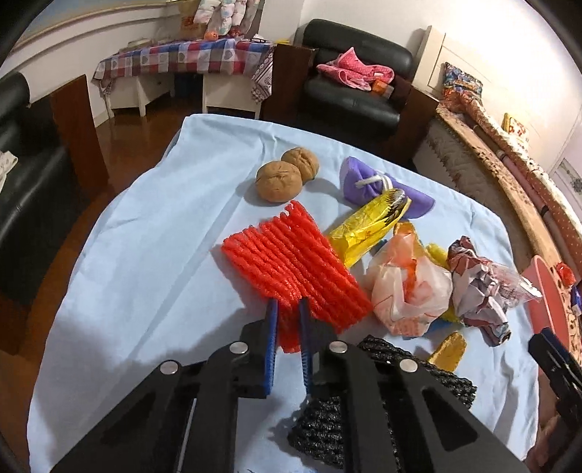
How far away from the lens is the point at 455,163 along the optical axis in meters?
0.808

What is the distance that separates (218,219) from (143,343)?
10.6 centimetres

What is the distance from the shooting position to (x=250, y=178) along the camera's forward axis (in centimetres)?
20.4

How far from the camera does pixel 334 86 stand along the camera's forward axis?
3.385 ft

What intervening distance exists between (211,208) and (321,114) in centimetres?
115.7

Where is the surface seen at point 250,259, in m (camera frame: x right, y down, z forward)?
(-0.025, 0.014, 0.139)

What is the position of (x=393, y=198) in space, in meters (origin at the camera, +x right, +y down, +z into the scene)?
(0.085, -0.032, 0.173)

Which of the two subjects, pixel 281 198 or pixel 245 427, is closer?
pixel 245 427

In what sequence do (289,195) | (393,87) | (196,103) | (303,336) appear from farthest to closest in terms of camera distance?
(196,103) > (393,87) > (289,195) > (303,336)

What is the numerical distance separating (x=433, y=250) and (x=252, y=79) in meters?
1.230

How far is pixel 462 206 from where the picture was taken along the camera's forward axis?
26.0 cm

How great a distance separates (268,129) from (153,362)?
0.248 m

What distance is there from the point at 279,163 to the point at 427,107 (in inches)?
49.28

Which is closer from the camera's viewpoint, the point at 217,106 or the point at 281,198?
the point at 281,198

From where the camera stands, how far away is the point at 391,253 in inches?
5.56

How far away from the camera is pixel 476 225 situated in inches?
9.91

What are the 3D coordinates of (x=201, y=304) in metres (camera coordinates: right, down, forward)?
(-0.055, 0.042, 0.128)

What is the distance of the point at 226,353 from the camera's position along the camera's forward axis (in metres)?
0.071

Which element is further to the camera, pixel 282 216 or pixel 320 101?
pixel 320 101

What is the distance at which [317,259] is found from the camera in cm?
13.7

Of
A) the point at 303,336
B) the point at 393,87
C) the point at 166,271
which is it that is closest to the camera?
the point at 303,336

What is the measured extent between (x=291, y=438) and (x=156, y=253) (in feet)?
0.474

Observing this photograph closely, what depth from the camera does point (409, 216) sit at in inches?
8.02
